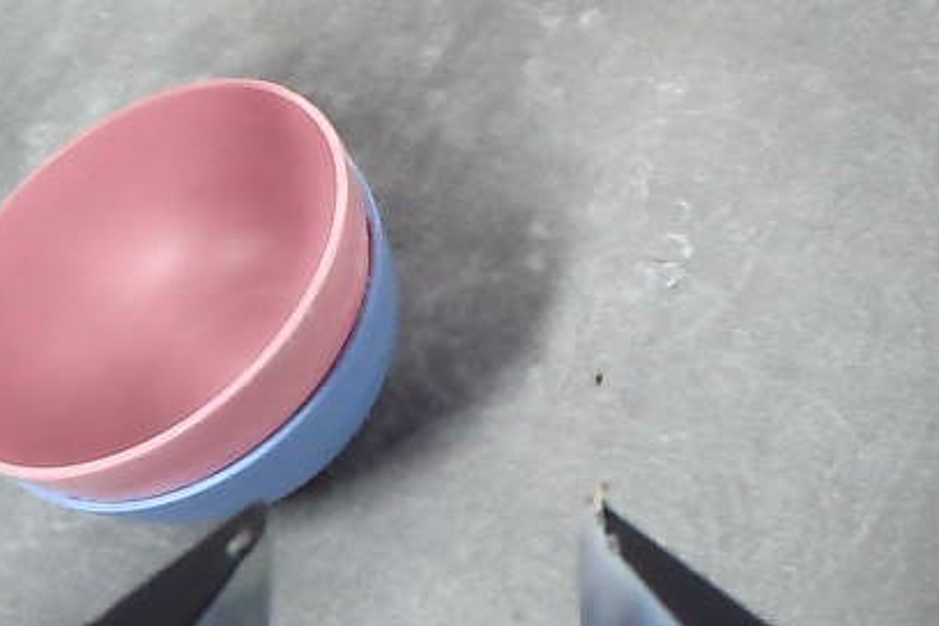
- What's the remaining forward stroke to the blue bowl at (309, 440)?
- I'd say 17.3cm.
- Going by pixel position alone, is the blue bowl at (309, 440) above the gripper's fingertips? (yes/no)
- Yes.
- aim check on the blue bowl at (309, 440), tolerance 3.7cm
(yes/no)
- no
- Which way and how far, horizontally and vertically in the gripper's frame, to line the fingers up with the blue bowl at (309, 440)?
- Shift 3.6cm to the left and 7.2cm down.
